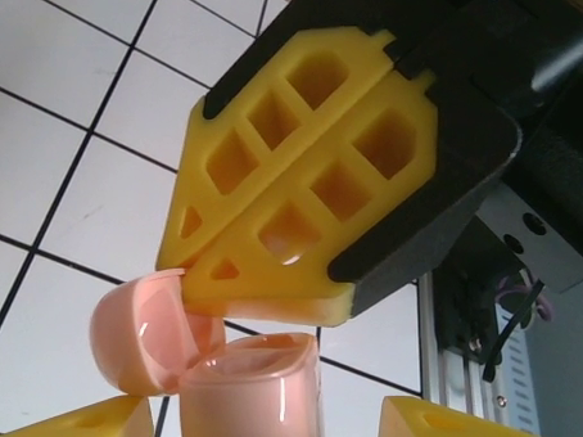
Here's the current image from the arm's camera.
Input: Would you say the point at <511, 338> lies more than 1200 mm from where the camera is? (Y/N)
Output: N.
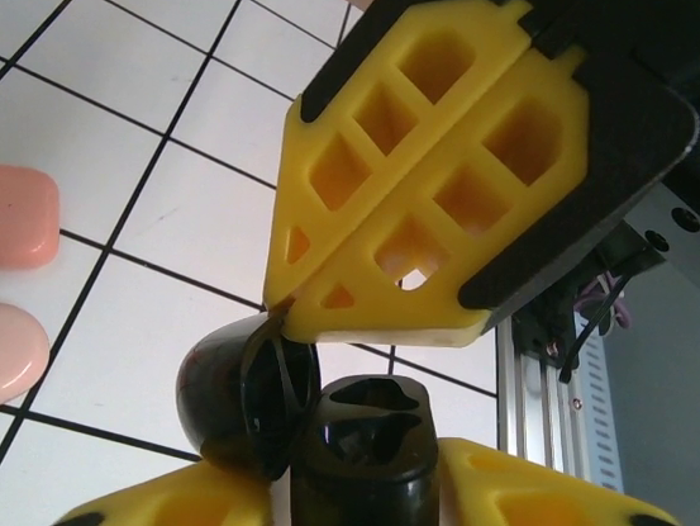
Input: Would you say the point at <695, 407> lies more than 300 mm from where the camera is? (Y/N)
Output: Y.
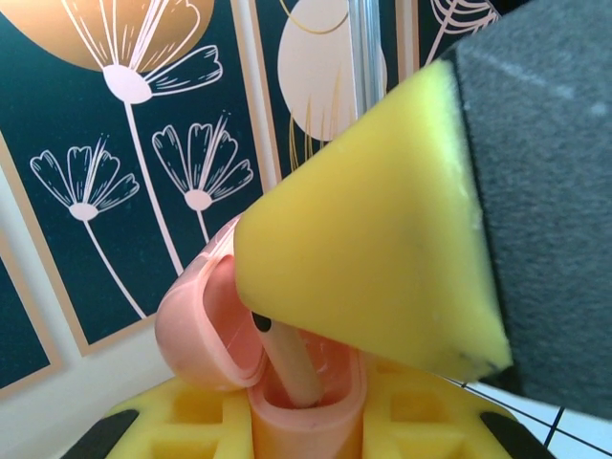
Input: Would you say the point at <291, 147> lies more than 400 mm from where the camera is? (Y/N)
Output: Y.
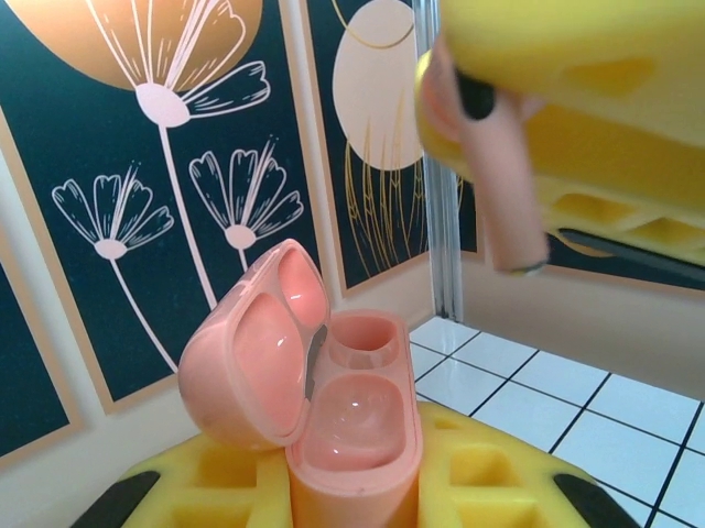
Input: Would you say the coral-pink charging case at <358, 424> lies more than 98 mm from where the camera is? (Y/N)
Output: N.
